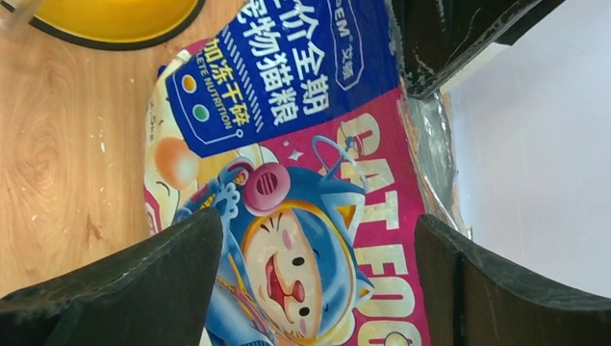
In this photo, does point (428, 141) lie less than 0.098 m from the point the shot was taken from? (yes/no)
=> No
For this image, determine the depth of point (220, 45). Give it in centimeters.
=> 25.1 cm
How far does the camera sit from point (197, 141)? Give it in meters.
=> 0.286 m
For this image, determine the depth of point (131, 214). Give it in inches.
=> 15.4 in
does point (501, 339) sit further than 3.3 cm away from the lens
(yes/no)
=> Yes
